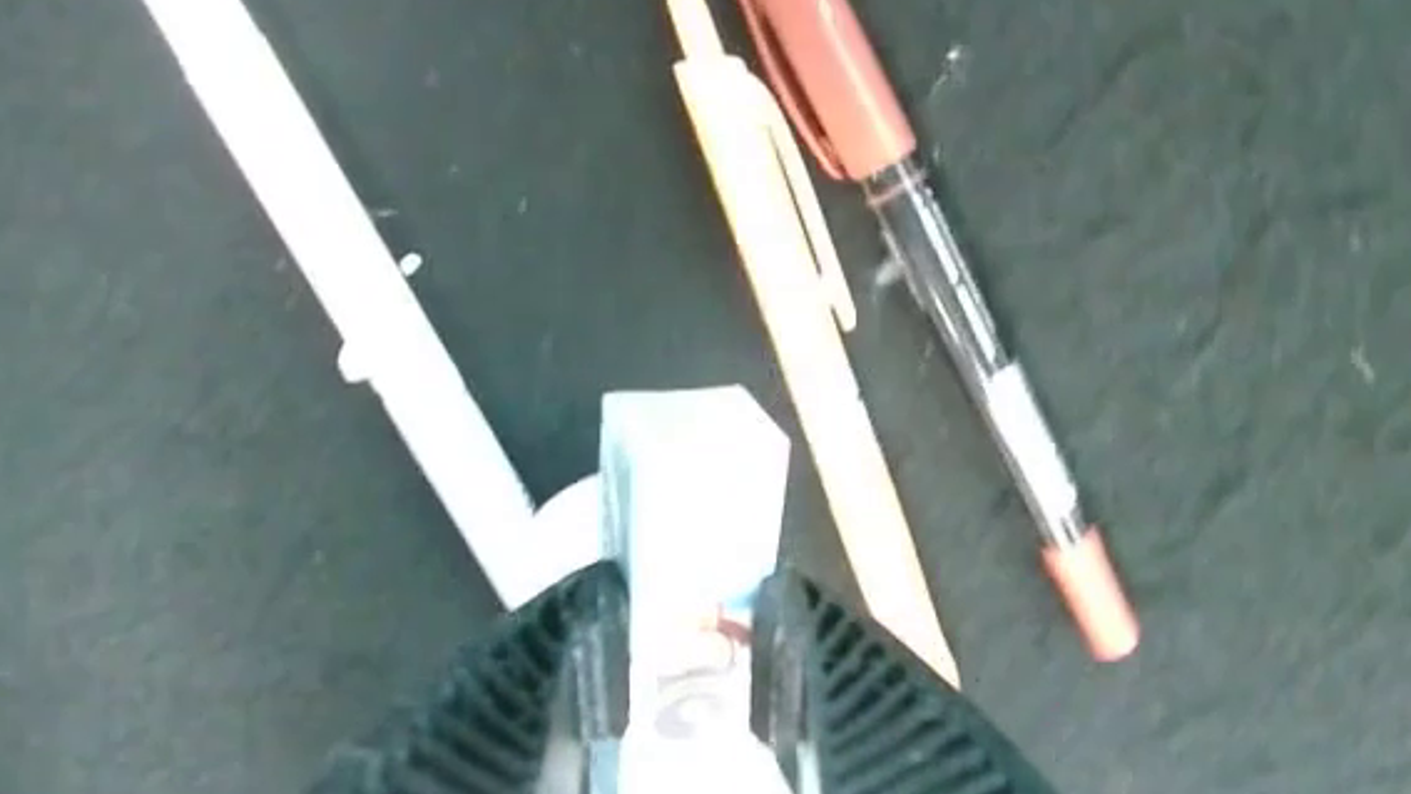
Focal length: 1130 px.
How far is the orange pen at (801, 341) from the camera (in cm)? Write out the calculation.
Actual size ≈ 1.6 cm
Edge pixels: (772, 352), (852, 323)
Size in pixels = √((852 - 772)² + (352 - 323)²) = 85 px
Distance from the camera = focal length · actual size / size in pixels = 1130 · 1.6 / 85 = 21.3 cm
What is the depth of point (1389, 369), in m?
0.216
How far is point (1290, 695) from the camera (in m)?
0.234
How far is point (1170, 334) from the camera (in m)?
0.212
